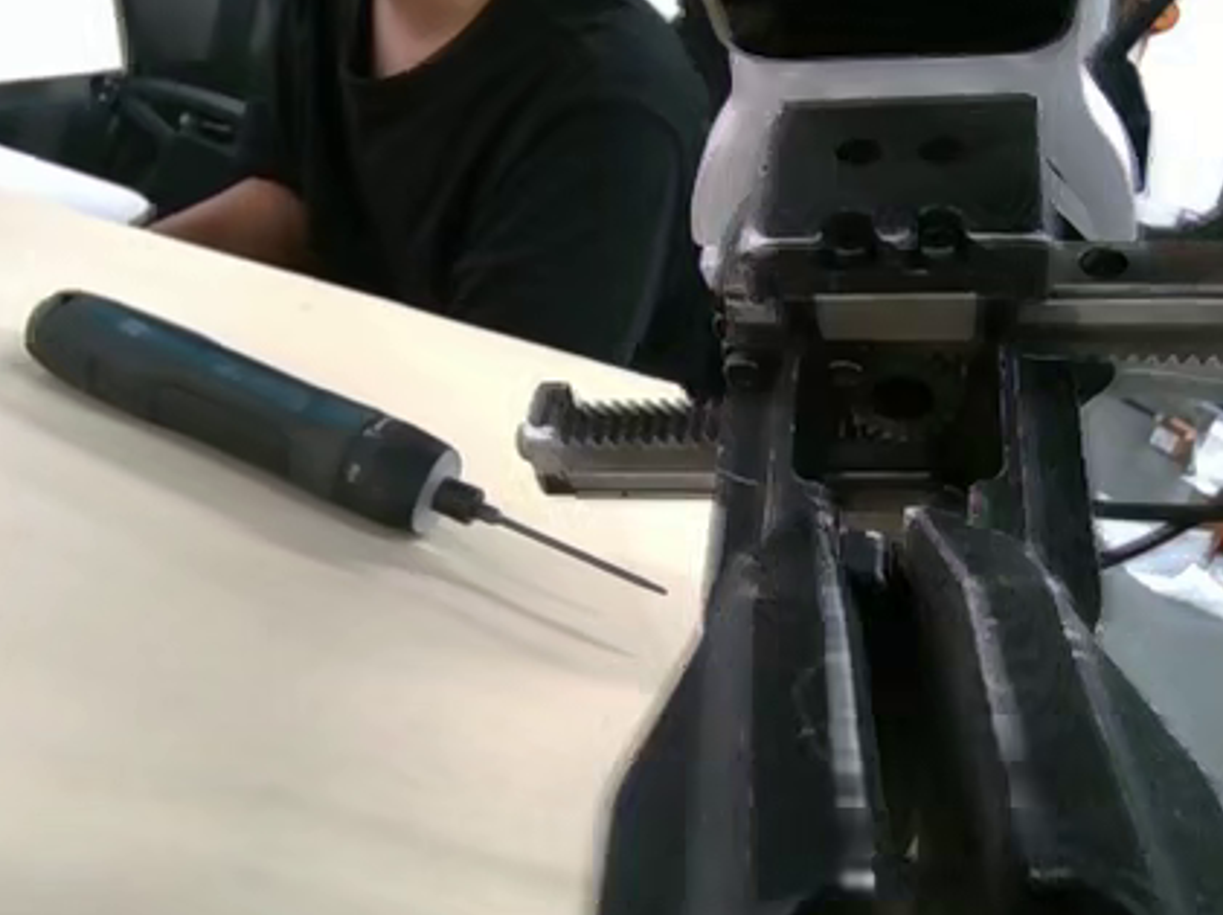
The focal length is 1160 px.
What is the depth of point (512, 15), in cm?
85.2
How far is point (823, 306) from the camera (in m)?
0.134
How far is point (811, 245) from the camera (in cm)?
13.2
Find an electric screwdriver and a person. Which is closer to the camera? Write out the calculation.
Electric screwdriver: at (230, 408), depth ≈ 43.7 cm
Person: at (477, 88), depth ≈ 85.3 cm
Compare the depths: 43.7 < 85.3
Closer to the camera: electric screwdriver
